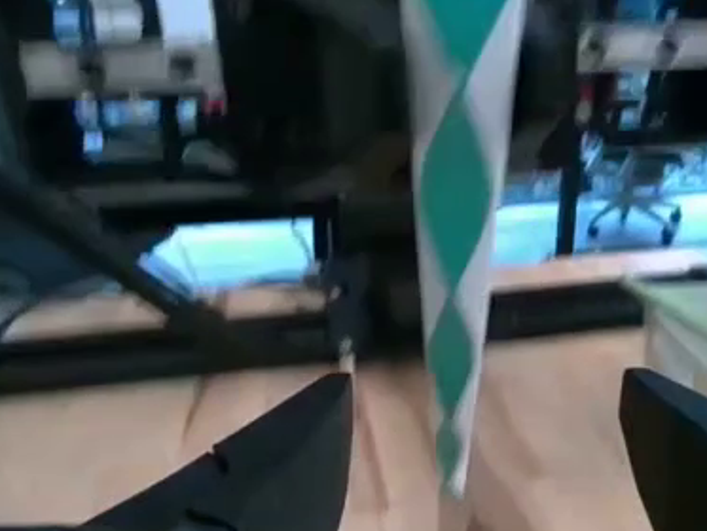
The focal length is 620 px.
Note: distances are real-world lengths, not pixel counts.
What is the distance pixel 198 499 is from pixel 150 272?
446 mm

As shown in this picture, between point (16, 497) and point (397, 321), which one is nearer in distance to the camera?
point (16, 497)

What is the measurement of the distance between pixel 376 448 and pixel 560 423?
133mm

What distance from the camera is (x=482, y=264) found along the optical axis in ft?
0.292

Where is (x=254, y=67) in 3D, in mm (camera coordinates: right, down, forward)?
(-20, -41, 132)

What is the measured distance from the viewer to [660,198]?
11.681 feet

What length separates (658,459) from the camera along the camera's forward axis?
0.275 feet

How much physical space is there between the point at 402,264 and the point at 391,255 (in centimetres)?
1.2

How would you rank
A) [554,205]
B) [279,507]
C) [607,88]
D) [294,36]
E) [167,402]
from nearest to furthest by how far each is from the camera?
1. [279,507]
2. [294,36]
3. [607,88]
4. [167,402]
5. [554,205]

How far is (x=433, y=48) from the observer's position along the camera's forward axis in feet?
0.245

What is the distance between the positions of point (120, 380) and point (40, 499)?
0.433 feet

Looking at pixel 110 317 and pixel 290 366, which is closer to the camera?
pixel 290 366

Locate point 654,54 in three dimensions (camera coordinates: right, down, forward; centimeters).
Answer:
(8.1, -5.7, 15.7)

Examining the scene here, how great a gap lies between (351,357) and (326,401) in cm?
42.5

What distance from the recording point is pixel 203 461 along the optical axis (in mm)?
71

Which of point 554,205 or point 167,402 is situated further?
point 554,205

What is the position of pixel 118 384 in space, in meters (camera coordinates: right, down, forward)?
(-0.186, 0.096, 0.514)

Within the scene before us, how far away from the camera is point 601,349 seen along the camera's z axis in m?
0.512

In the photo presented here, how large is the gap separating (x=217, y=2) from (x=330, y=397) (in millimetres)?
85

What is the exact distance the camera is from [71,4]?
145mm

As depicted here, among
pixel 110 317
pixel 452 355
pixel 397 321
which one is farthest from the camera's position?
pixel 110 317

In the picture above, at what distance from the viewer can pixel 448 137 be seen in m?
0.080

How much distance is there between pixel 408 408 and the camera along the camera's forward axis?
0.455m
